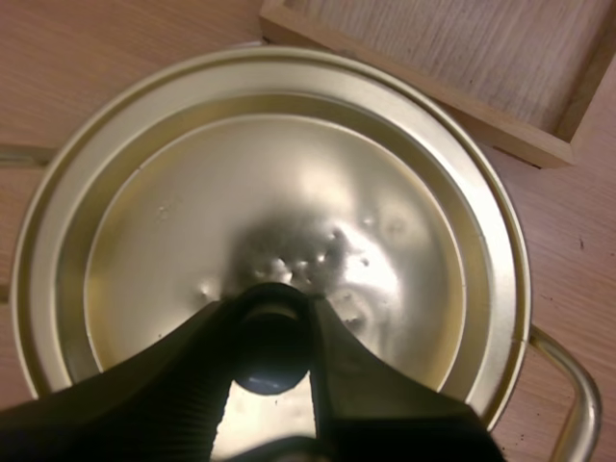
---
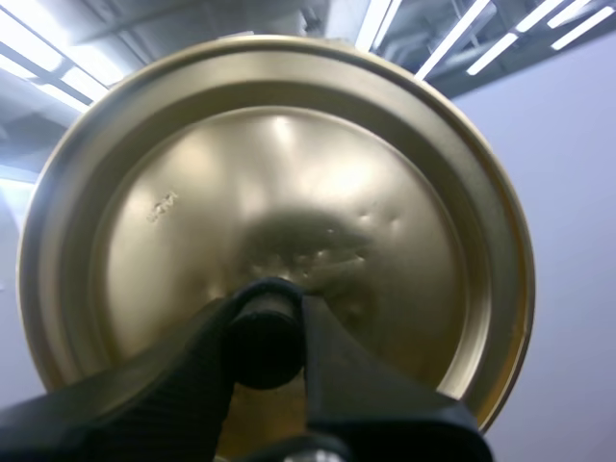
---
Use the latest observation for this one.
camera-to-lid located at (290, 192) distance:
129 mm
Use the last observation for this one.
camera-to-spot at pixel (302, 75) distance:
120 mm
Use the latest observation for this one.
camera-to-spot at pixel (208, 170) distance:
129 mm
